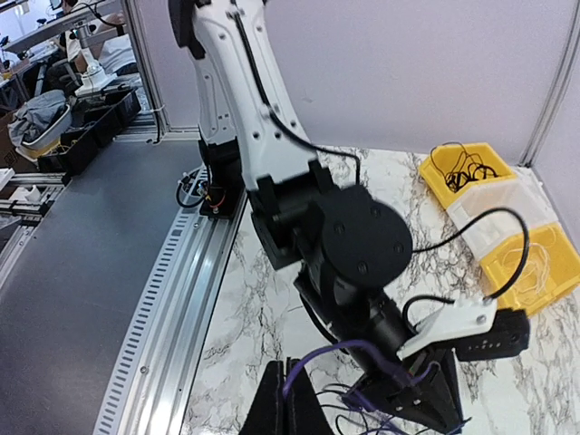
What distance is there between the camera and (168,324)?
43.0 centimetres

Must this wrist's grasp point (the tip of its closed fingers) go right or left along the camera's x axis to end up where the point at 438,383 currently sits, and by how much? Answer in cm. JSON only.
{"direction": "right", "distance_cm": 11.6}

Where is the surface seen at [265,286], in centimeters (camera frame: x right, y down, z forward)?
(-2.7, 10.9, 46.9)

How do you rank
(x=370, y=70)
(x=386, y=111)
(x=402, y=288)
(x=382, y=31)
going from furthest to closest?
(x=386, y=111)
(x=370, y=70)
(x=382, y=31)
(x=402, y=288)

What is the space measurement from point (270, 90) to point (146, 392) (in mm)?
407

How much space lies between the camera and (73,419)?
0.317 meters

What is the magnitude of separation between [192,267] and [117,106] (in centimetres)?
60.1

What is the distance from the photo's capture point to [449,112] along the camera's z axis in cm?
66.5

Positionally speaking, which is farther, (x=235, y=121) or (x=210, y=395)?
(x=210, y=395)

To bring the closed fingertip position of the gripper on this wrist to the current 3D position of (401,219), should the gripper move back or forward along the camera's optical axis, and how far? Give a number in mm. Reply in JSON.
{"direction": "forward", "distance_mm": 94}

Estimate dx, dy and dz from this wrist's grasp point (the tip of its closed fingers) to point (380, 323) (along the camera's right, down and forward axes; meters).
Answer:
(0.073, 0.030, 0.126)

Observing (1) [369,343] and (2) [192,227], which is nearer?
(1) [369,343]

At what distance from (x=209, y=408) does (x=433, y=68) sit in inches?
30.07

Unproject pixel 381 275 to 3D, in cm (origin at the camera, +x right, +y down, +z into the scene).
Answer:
(5.6, 3.4, 17.1)

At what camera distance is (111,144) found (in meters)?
0.790

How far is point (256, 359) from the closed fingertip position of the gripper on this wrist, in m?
0.331

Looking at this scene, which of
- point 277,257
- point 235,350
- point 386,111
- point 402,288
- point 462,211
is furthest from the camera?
point 386,111

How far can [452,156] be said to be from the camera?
22.37 inches

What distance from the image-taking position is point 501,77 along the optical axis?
0.565 meters

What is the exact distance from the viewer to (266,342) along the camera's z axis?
40.8 cm

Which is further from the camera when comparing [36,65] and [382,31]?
[36,65]

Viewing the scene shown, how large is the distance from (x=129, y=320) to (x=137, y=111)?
28.10 inches

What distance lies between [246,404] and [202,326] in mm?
133

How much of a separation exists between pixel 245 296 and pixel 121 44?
1.522 meters

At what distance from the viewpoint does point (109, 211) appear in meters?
0.604

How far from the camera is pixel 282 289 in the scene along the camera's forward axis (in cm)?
46.5

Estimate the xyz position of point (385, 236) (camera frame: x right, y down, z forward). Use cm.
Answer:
(6.2, 1.2, 18.1)
